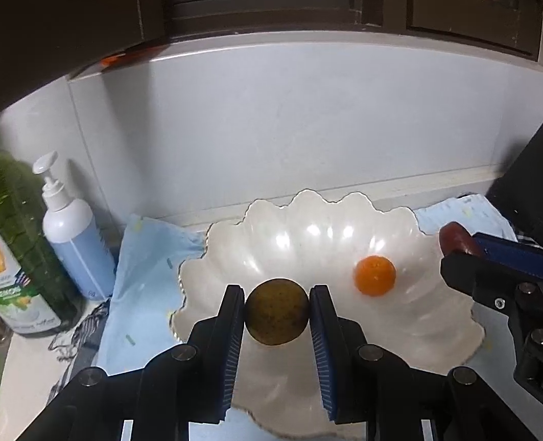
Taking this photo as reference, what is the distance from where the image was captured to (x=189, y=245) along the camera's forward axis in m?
0.365

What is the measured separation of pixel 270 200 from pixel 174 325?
7.89 inches

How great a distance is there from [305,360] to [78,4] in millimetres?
331

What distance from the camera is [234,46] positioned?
26.7 centimetres

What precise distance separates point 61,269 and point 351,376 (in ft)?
1.091

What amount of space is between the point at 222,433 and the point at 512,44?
2.297ft

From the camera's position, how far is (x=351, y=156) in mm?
373

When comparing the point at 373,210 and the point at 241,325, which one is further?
the point at 373,210

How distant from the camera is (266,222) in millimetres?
362

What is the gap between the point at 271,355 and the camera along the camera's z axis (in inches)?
10.80

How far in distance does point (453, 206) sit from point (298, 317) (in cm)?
39.6

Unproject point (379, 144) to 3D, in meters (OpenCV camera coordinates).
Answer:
(0.137, -0.096, 0.372)

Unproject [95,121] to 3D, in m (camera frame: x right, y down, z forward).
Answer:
(-0.181, -0.100, 0.275)

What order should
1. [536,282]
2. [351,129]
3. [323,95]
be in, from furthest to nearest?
[351,129]
[323,95]
[536,282]

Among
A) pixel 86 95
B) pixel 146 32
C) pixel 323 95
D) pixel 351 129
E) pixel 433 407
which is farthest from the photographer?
pixel 351 129

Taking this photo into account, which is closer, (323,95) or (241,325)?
(241,325)

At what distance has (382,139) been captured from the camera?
1.208 ft

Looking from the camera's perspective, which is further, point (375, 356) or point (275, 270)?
point (275, 270)

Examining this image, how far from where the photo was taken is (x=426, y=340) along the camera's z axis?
0.260m

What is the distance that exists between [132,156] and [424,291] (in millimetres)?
341

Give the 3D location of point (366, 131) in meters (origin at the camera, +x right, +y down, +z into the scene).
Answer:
(0.114, -0.107, 0.355)

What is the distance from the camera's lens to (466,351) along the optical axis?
0.203 meters

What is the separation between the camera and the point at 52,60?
0.390ft
